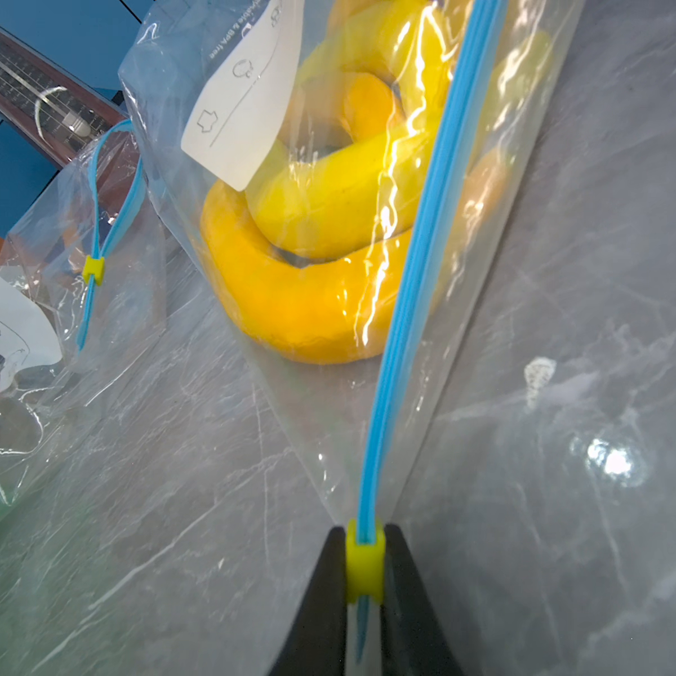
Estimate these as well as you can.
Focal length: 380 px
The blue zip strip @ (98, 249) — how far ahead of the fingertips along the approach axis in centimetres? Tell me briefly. 15.4 cm or so.
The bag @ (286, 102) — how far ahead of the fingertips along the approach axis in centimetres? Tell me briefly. 10.4 cm or so.
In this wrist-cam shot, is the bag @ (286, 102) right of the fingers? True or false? False.
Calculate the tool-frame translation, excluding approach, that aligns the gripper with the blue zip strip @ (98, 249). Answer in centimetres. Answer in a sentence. The gripper should go 15.6 cm to the left and 2.8 cm up.
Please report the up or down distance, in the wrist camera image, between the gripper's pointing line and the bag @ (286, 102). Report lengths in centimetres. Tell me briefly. 9.6 cm up in the tool frame.
